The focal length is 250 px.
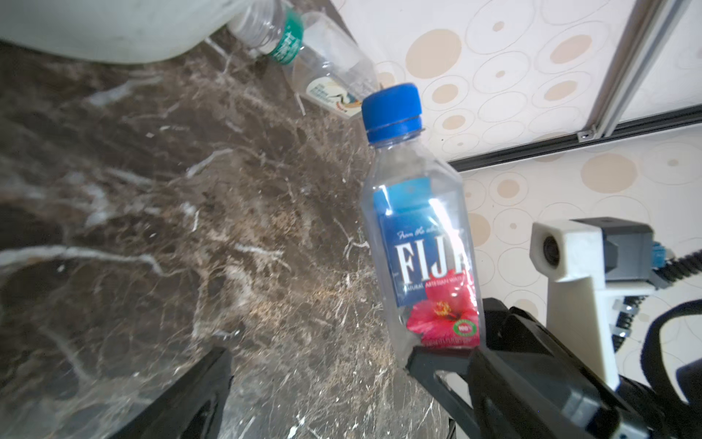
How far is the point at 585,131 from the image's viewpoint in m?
0.66

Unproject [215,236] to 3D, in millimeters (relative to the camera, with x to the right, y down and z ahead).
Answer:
(-93, 11, 172)

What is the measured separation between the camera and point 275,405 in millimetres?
199

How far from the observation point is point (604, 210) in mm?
632

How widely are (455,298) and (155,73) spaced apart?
0.22m

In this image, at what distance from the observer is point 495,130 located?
0.69 meters

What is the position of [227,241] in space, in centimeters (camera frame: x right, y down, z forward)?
(-8.8, 1.5, 17.9)

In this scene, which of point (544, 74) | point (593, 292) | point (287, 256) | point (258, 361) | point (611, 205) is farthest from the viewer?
point (611, 205)

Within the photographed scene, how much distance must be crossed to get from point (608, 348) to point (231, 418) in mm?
233

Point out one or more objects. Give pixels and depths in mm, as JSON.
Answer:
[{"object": "blue-capped bottle", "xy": [421, 247], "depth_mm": 126}, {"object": "green-banded bottle", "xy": [323, 64], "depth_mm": 226}, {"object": "bin", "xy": [113, 34], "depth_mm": 110}]

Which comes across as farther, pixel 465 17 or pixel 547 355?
pixel 465 17

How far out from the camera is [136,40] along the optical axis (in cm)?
11.9

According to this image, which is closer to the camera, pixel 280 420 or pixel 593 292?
pixel 593 292

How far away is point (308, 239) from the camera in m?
0.26

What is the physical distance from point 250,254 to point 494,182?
0.81 meters

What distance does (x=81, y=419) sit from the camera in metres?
0.11

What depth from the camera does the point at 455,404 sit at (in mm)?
144

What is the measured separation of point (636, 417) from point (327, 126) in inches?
12.57
